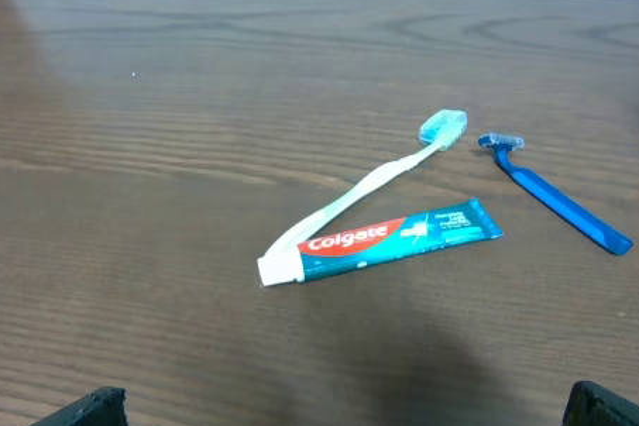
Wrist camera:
<question>Is the pixel column number of the toothpaste @ 450,226 lower than that of the image's centre column?</question>
<answer>no</answer>
<question>To centre the toothpaste @ 450,226, which direction would be counterproductive to pan, left or right?</question>
<answer>left</answer>
